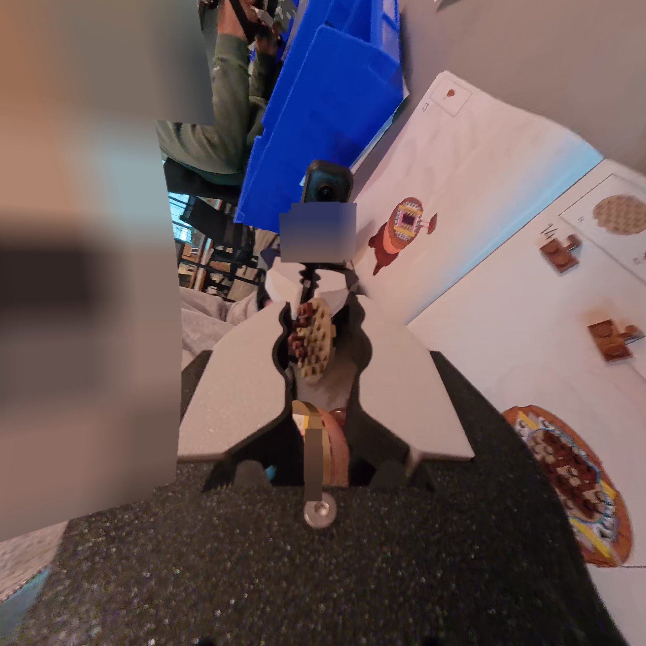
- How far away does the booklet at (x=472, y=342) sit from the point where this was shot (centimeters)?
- I'd estimate 16.2 cm.
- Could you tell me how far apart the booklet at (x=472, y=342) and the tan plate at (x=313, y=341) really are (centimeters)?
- Looks like 9.6 cm.
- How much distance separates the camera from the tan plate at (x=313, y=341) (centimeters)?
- Depth: 14.7 cm.
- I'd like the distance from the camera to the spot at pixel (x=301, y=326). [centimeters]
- 15.4 cm from the camera.
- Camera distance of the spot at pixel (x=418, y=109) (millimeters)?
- It's about 264 mm away.
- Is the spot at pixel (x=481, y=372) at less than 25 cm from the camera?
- yep
